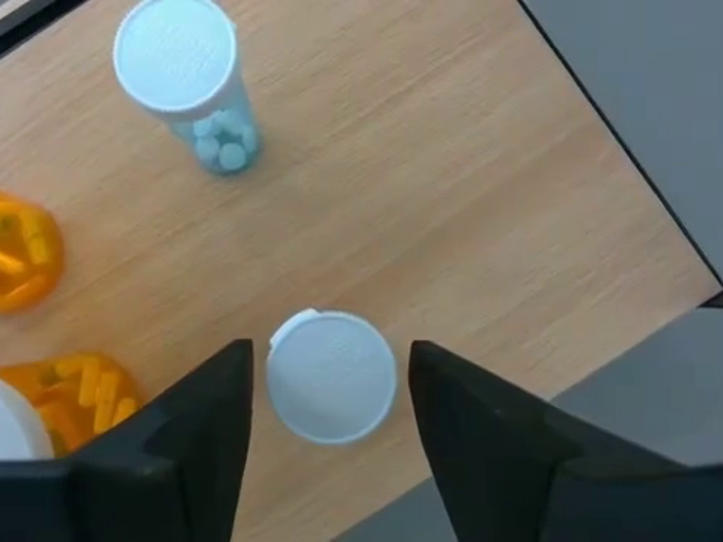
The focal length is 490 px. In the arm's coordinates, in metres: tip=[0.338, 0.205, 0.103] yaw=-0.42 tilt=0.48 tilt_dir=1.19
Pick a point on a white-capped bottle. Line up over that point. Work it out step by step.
White-capped bottle: pixel (330, 378)
Spot straight below the gripper: (334, 360)
Gap right in the picture ≈ -0.002 m
Gap up in the picture ≈ -0.003 m
Picture right, in the arm's axes = (cos(yaw), sin(yaw)) = (cos(-0.42), sin(-0.42)) = (0.913, -0.408)
Picture up, in the arm's axes = (-sin(yaw), cos(yaw)) = (0.408, 0.913)
Move = gap right * picture right + gap up * picture up = -0.002 * (0.913, -0.408) + (-0.003) * (0.408, 0.913) = (-0.003, -0.002) m
Target = tip + move = (0.338, 0.205) + (-0.003, -0.002) = (0.335, 0.203) m
Distance to move = sqrt((-0.003)^2 + (-0.002)^2) = 0.004 m
Lined up already (within 0.02 m)? 0.004 < 0.02, so yes
